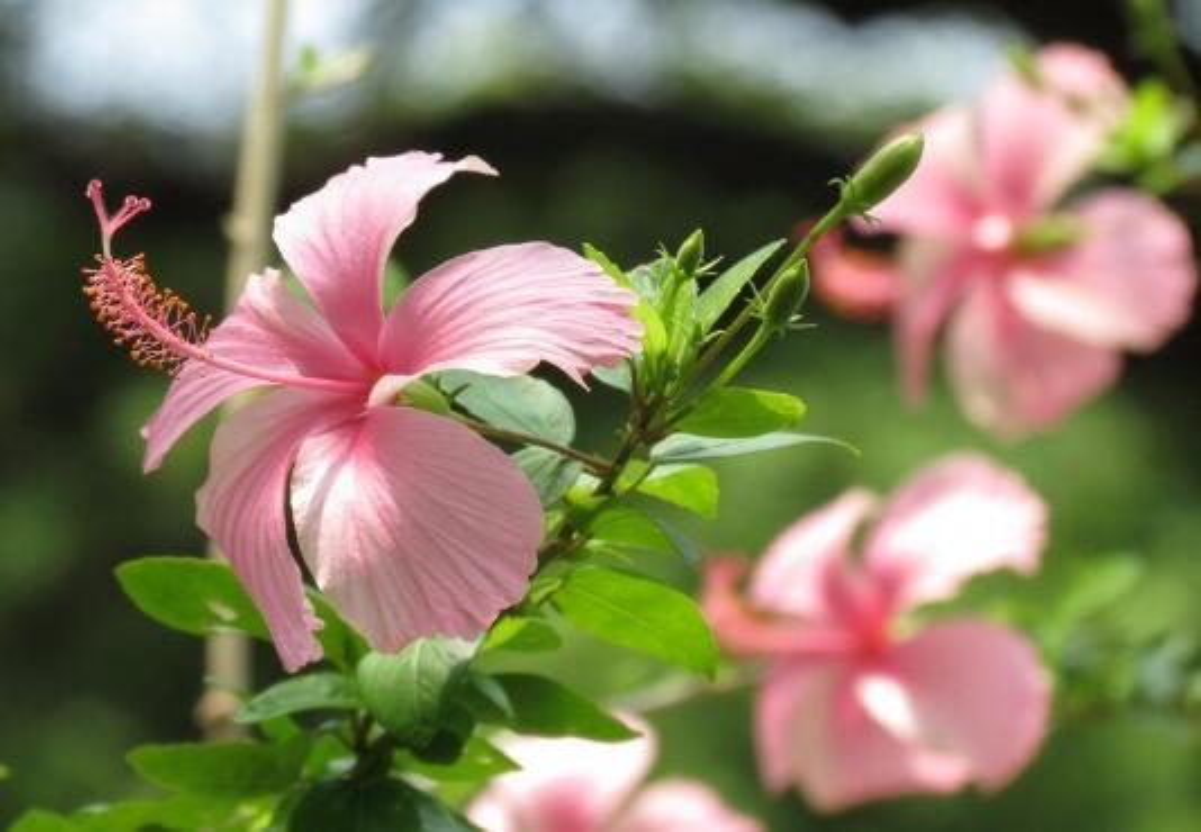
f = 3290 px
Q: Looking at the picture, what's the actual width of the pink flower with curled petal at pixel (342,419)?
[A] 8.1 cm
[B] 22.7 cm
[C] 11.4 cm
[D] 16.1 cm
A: C
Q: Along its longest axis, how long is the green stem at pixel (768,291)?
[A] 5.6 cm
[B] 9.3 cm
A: A
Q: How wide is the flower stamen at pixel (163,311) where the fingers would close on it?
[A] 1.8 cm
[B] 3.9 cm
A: A
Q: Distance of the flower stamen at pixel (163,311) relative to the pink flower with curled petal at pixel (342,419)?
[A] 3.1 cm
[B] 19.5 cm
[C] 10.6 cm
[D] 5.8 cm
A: D
